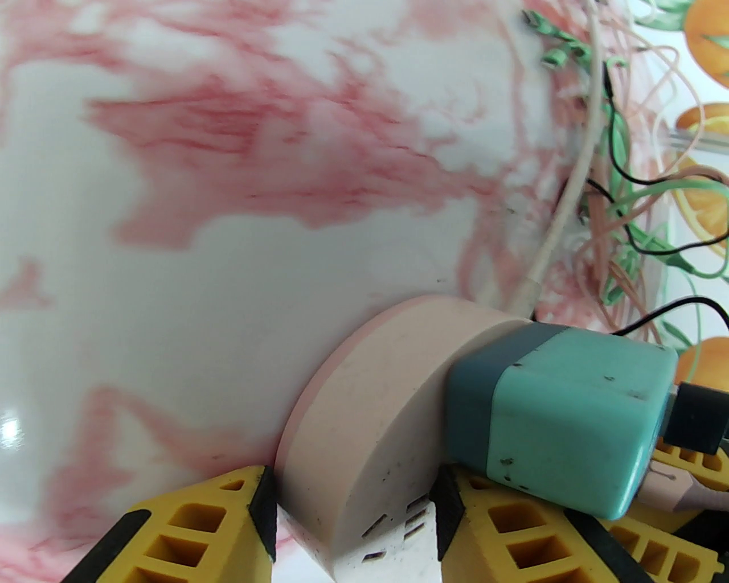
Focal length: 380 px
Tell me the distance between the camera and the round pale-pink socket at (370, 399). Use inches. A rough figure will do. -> around 3in
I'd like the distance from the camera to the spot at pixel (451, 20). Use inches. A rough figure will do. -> around 4in
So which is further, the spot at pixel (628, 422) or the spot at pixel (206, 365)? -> the spot at pixel (206, 365)
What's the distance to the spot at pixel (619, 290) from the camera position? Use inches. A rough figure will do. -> around 9in
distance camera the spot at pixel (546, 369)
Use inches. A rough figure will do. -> around 3in
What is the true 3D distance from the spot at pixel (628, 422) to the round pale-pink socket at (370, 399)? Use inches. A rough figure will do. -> around 2in
